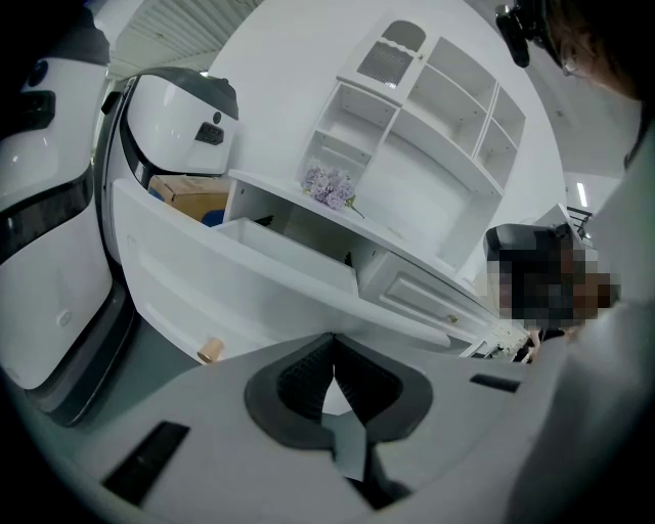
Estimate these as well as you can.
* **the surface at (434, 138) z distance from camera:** 52.2 cm
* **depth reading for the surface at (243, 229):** 38.2 cm
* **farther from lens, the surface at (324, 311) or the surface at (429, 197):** the surface at (429, 197)
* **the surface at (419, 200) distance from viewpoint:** 81.2 cm
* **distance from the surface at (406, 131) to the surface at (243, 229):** 86.7 cm
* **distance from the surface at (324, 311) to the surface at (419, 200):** 96.8 cm
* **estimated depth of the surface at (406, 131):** 59.6 cm
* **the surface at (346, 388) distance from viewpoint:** 8.8 cm
